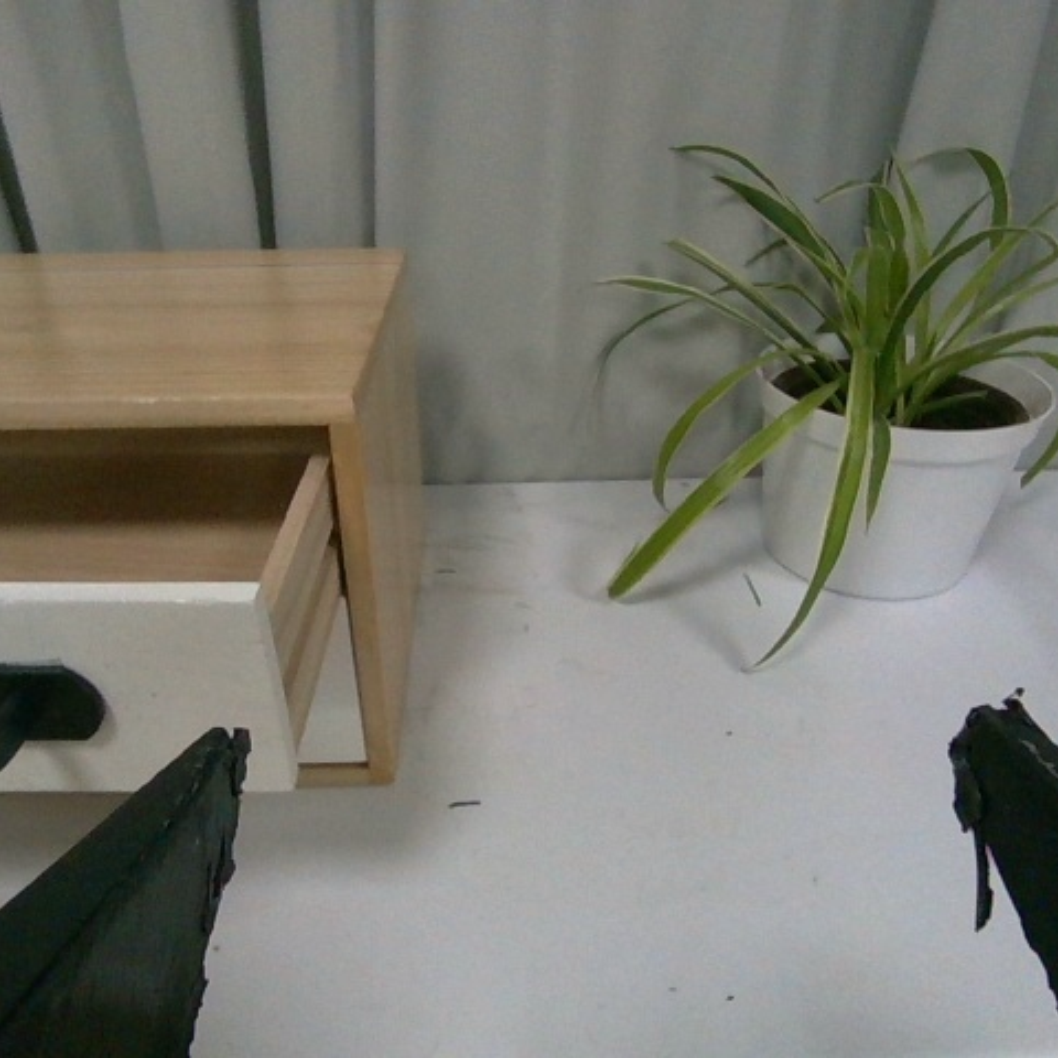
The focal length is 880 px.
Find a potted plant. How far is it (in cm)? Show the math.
Pixel: (904, 402)
Endpoints: (898, 596), (900, 162)
Size in the image = √((900 − 898)² + (596 − 162)²) = 434 px
True size ≈ 27.9 cm
Depth = focal length × true size / size in the image = 880 × 27.9 / 434 = 56.6 cm
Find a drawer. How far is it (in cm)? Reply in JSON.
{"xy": [162, 563], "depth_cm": 37.9}
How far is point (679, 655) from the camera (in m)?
0.526
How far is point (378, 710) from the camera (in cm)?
41.2
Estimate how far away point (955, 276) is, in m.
0.556
